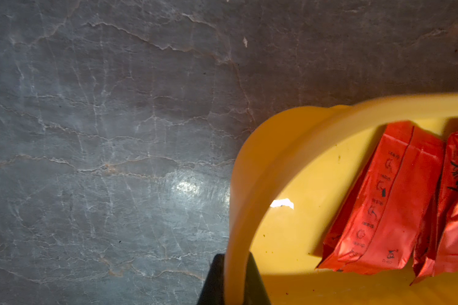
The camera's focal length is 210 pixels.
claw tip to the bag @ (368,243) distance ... 3.7in
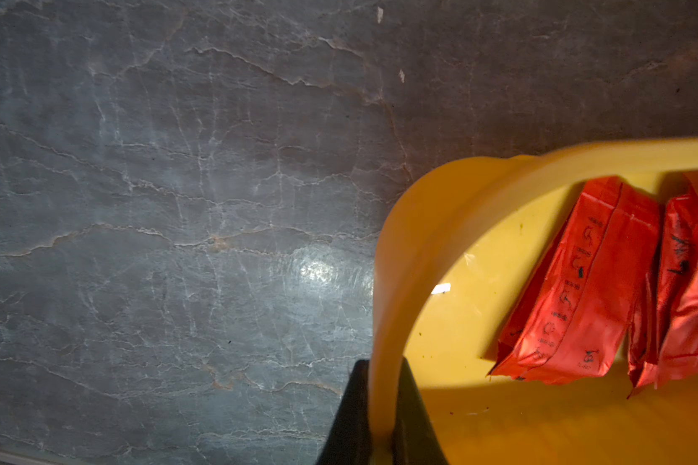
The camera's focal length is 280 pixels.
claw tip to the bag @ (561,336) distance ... 3.6in
